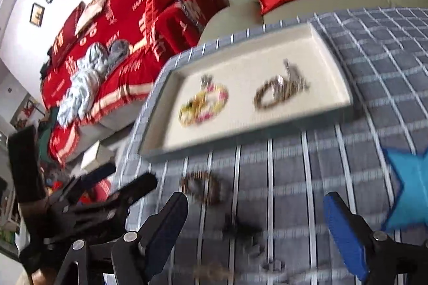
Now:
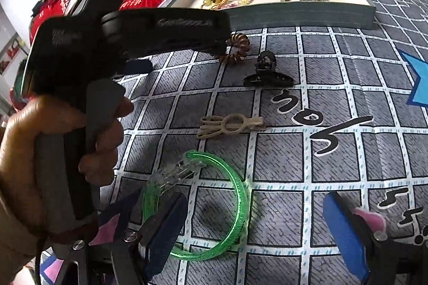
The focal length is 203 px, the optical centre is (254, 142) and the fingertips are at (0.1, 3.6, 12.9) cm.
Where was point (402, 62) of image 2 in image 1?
[385, 171]
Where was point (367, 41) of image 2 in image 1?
[345, 150]
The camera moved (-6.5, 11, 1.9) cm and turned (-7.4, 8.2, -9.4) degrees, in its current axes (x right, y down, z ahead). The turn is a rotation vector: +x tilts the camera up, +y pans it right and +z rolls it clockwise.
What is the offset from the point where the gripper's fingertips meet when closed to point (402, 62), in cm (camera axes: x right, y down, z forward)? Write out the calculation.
In image 1: (385, 171)
Lens distortion: too large to triangulate
Depth ≈ 16.5 cm
Right of the camera ≈ 16.3 cm
Down from the camera ≈ -8.7 cm
Offset = (right, down, depth) - fingertips = (16.3, -8.7, 16.5) - (0.1, 3.6, 12.9) = (16.2, -12.3, 3.6) cm
Would closing now pinch that exact spot? no
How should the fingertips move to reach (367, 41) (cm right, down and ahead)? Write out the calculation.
In image 1: (345, 150)
Lens distortion: too large to triangulate
Depth ≈ 18.5 cm
Right of the camera ≈ 13.0 cm
Down from the camera ≈ -11.6 cm
Offset = (right, down, depth) - fingertips = (13.0, -11.6, 18.5) - (0.1, 3.6, 12.9) = (12.9, -15.2, 5.6) cm
Would closing now pinch that exact spot? no
